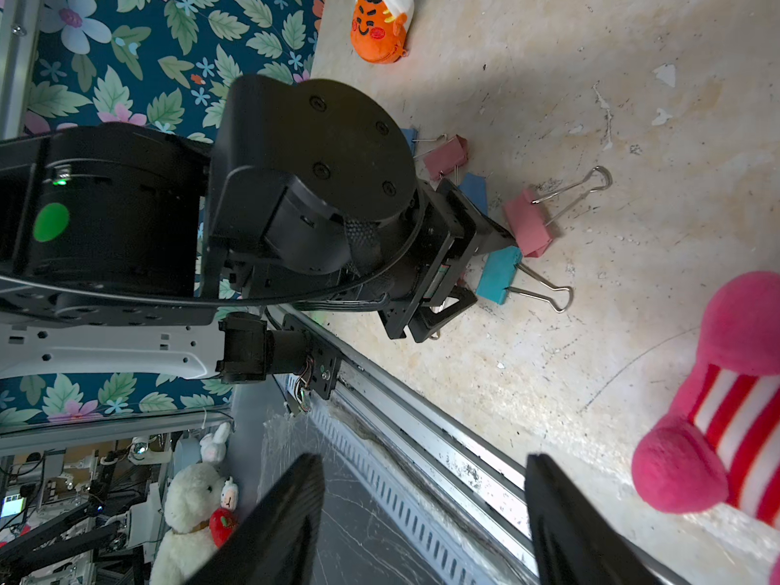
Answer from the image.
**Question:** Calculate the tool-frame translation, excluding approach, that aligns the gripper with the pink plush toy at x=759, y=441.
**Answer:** right 14.2 centimeters, down 2.8 centimeters

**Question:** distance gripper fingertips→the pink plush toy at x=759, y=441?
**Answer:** approximately 14.8 centimeters

